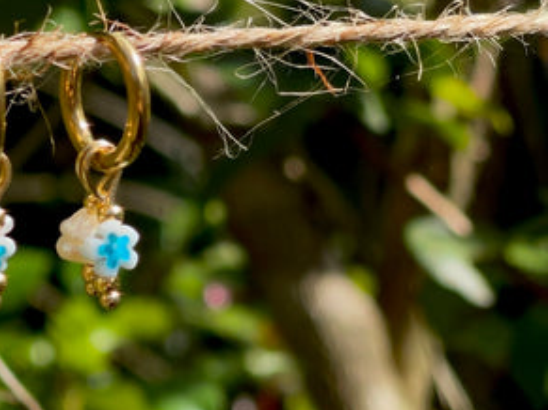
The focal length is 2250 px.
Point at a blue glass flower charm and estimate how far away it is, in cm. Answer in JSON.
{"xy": [100, 249], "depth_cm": 23.0}
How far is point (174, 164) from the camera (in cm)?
38.2
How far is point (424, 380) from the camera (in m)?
0.422
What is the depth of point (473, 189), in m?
0.405
